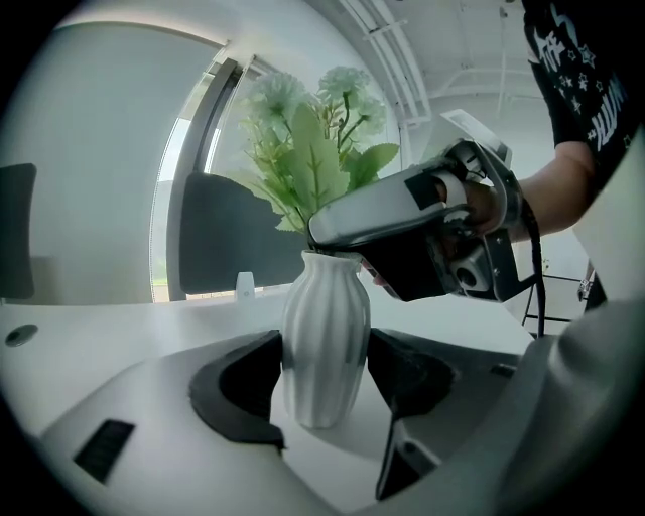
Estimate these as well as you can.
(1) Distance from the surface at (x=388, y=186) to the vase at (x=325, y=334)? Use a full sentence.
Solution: Between the vase at (x=325, y=334) and the surface at (x=388, y=186), the distance is 8.0 cm.
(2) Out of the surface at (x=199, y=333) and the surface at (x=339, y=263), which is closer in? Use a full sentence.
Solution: Measured from the camera, the closer of the surface at (x=199, y=333) and the surface at (x=339, y=263) is the surface at (x=339, y=263).
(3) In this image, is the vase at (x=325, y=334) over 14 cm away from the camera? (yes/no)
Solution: No.
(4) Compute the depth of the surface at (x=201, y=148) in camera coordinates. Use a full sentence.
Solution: The distance from the camera to the surface at (x=201, y=148) is 39.1 cm.
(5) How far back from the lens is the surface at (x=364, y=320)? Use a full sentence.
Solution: The z-distance from the camera to the surface at (x=364, y=320) is 7.6 cm.
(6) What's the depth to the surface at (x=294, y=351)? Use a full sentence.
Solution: As far as I can tell, the surface at (x=294, y=351) is 7.1 cm from the camera.
